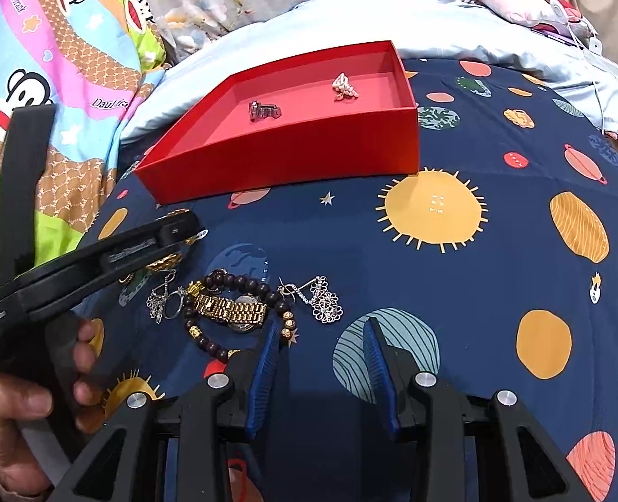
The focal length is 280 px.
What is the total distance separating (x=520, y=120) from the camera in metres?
0.191

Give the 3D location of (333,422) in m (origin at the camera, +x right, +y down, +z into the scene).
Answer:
(0.010, 0.075, 0.105)

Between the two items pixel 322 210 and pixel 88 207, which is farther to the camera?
pixel 88 207

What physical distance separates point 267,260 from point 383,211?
0.077m

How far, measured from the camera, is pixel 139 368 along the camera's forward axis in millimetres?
149

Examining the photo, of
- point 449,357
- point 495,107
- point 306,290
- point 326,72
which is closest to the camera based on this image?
point 449,357

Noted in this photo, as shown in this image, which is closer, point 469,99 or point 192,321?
point 192,321

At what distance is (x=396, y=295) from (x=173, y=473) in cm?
15.9

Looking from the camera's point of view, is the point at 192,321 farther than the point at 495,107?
No

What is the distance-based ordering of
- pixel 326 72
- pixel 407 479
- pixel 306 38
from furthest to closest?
pixel 306 38 > pixel 326 72 > pixel 407 479

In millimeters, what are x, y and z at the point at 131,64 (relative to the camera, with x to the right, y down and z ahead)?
(-523, -546, 548)

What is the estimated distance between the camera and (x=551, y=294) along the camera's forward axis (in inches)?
4.07

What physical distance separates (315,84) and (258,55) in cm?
21.6

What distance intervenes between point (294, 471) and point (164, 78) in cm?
99.2

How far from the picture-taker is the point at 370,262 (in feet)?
0.491

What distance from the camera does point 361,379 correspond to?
114 mm

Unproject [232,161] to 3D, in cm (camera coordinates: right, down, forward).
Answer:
(-5.7, -6.6, 19.3)

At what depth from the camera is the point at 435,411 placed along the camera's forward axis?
6.0 cm

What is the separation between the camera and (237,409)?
0.226 ft

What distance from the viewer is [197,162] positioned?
0.198 metres

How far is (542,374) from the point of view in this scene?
0.276 feet

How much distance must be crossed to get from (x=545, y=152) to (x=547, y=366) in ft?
0.592

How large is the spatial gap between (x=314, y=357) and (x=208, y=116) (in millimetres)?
322
